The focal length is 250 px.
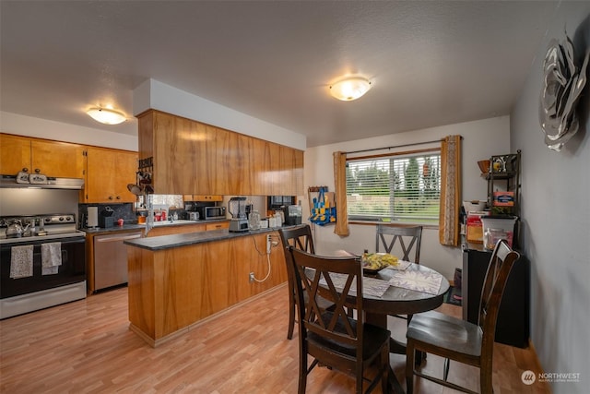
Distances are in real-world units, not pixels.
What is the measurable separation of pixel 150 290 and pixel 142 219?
251 centimetres

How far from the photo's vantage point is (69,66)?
2039mm

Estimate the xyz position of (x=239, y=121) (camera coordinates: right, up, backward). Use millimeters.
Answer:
(-714, 968, -3164)

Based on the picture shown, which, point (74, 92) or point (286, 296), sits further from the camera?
point (286, 296)

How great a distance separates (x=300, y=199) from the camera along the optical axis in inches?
209

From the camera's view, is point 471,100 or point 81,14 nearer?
point 81,14

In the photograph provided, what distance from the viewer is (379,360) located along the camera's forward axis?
1749 millimetres

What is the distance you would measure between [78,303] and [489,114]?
5.94 metres

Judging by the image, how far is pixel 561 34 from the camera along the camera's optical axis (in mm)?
1407

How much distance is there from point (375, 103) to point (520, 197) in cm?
184

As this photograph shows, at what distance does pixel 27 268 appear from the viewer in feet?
9.59

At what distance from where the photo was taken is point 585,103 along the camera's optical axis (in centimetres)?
115

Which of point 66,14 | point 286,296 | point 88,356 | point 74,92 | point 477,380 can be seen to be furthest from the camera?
point 286,296

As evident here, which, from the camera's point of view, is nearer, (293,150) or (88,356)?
(88,356)

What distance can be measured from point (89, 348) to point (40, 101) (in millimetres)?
2668

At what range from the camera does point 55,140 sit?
3432mm

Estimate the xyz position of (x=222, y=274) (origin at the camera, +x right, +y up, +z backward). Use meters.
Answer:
(-0.83, -0.89, -2.84)

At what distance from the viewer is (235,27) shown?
159 cm

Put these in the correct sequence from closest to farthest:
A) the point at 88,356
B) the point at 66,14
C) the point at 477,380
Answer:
the point at 66,14 → the point at 477,380 → the point at 88,356

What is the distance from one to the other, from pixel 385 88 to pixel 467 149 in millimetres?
1946

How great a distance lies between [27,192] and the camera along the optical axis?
3408 millimetres

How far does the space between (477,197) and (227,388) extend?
12.3 feet

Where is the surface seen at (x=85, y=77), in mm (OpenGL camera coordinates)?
(-1889, 1071, -2225)
